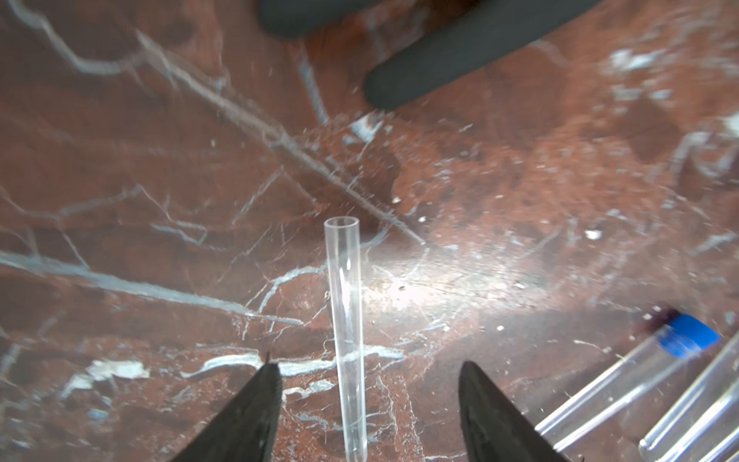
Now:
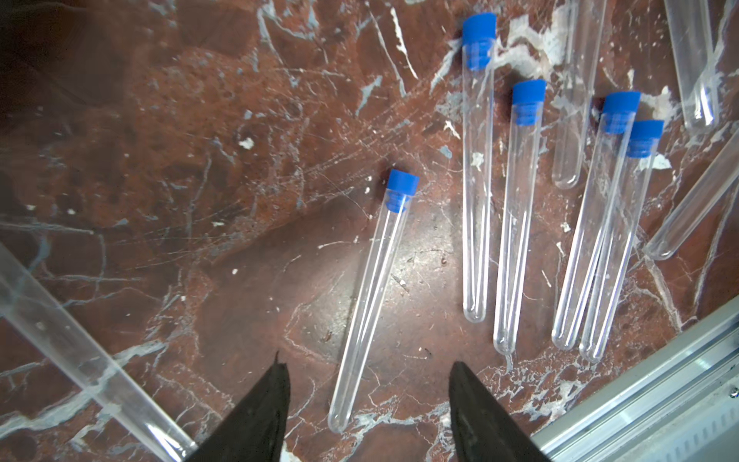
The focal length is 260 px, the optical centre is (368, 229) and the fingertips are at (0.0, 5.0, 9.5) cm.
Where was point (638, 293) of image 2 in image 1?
out of view
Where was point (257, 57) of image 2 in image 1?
[658, 171]
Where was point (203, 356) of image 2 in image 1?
[423, 379]
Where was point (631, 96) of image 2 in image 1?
out of view
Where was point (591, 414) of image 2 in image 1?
out of view
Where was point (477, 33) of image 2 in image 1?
out of view
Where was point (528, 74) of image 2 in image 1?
out of view
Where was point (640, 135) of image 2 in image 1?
out of view
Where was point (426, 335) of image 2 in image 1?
[593, 449]
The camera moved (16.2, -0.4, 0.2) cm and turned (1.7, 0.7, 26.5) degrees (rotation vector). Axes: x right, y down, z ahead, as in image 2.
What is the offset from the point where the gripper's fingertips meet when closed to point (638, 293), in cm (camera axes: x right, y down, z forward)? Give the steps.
Same point in image 1: out of view, so can't triangulate
Depth ~ 20.1 cm
Right of the camera ~ 21.0 cm
Down from the camera ~ 4.6 cm
Offset = (right, down, depth) - fingertips = (21.0, 4.6, 20.1) - (0.0, 5.0, 9.5) = (21.0, -0.4, 10.6) cm
Between the fingers? no
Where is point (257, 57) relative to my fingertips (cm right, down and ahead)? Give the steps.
Same point in image 1: (658, 171)
Lens distortion: small
Corrected for the turn = (658, 171) rotated by (-1.7, -0.7, -26.5) degrees = (594, 60)
Parallax in x = 594 - 257 = 337 px
Pixels from centre = 594 - 368 = 226 px
Depth = (focal length * move right - pixels from centre * move ahead) / parallax = (260 * 16.2 - 226 * 0.2) / 337 = (4212 - 45.2) / 337 = 4166.8 / 337 = 12.4 cm
Right of the camera ~ -5.3 cm
Down from the camera ~ -7.7 cm
Offset = (right, down, depth) - fingertips = (-5.3, -7.7, 12.4) - (0.0, 5.0, 9.5) = (-5.3, -12.7, 2.9) cm
Between the fingers? no
